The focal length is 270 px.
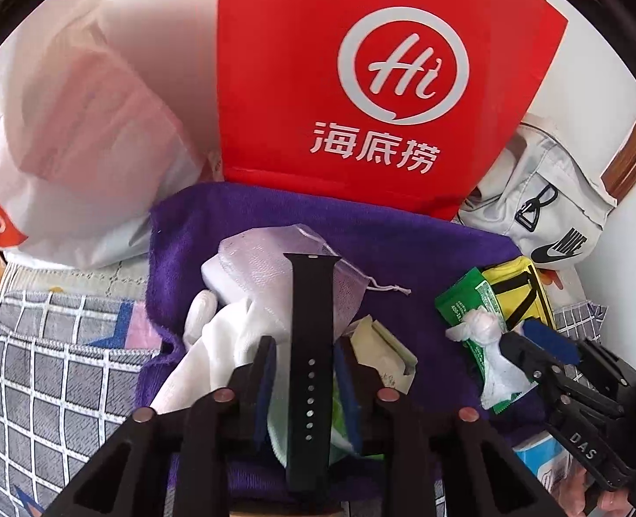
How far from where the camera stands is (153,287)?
149mm

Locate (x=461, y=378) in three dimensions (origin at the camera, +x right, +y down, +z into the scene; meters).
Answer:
(0.123, 0.099, 0.188)

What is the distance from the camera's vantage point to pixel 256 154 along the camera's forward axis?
0.186 m

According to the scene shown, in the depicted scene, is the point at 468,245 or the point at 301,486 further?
the point at 468,245

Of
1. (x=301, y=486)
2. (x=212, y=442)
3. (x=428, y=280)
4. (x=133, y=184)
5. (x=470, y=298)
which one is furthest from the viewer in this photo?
(x=428, y=280)

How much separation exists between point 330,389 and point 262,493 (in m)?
0.065

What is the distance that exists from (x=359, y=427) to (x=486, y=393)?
0.595 ft

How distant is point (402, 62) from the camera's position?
12.3cm

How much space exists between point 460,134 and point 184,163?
211 millimetres

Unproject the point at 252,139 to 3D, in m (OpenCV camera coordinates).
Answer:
(-0.046, -0.085, 0.174)

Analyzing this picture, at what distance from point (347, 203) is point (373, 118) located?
0.077 metres

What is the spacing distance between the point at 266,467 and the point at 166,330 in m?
0.092

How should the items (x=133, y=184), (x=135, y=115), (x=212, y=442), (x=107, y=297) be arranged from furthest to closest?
(x=107, y=297) → (x=133, y=184) → (x=135, y=115) → (x=212, y=442)

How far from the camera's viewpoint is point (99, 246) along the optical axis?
14.6 centimetres

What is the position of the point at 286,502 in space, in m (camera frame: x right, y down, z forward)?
(-0.013, 0.115, 0.088)

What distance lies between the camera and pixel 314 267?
0.472 ft

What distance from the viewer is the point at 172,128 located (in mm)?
156

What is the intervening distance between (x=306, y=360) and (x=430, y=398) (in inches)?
4.95

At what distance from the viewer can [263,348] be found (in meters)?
0.106

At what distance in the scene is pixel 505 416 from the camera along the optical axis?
17.1 centimetres

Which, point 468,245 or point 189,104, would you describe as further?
point 468,245

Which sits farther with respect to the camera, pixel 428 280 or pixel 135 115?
pixel 428 280

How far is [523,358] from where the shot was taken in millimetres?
129
